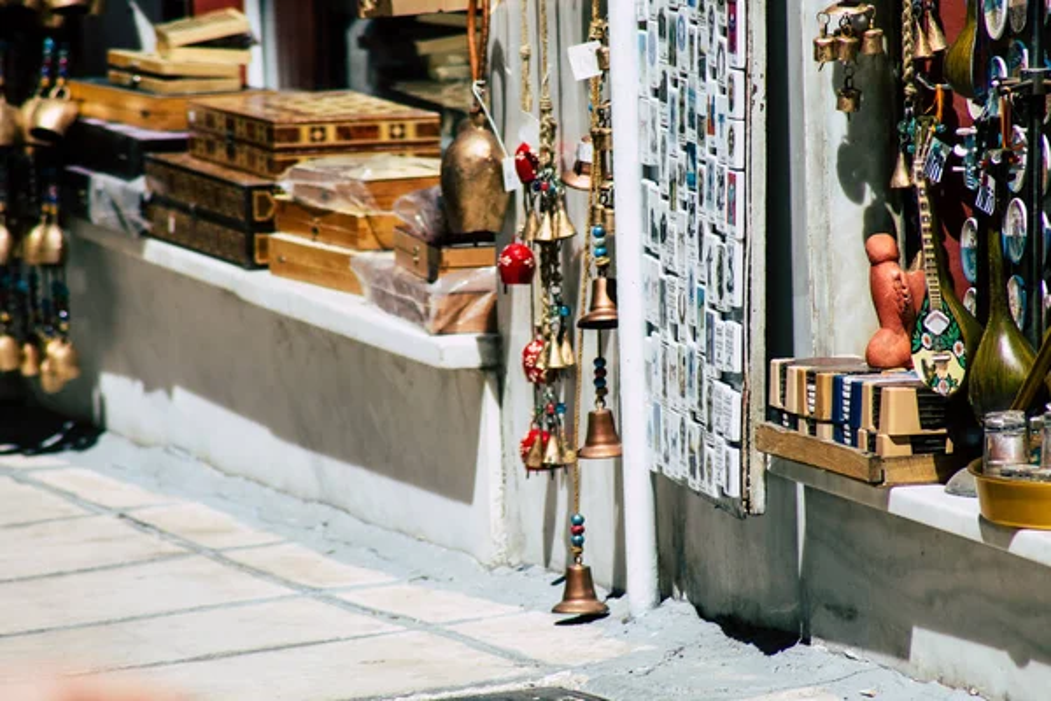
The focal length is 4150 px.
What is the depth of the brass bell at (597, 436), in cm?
1115.1
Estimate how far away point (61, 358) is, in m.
17.291
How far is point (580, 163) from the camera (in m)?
11.291
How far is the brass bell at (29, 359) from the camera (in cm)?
1738.4
